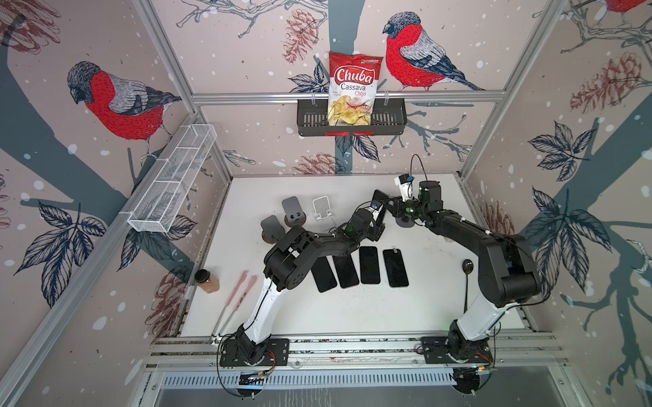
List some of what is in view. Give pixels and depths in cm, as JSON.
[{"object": "wooden round phone stand", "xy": [294, 215], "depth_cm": 101.1}, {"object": "purple edged phone on stand", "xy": [347, 275], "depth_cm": 89.6}, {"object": "black phone", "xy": [394, 261], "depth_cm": 94.3}, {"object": "black phone", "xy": [370, 272], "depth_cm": 90.1}, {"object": "white wire mesh basket", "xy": [155, 208], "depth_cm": 71.6}, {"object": "red cassava chips bag", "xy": [350, 102], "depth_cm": 88.0}]
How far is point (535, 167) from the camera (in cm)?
81.1
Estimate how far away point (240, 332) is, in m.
0.645
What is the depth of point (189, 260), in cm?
95.8
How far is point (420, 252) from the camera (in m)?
0.957
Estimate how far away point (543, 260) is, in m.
0.801
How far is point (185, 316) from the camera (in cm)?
83.2
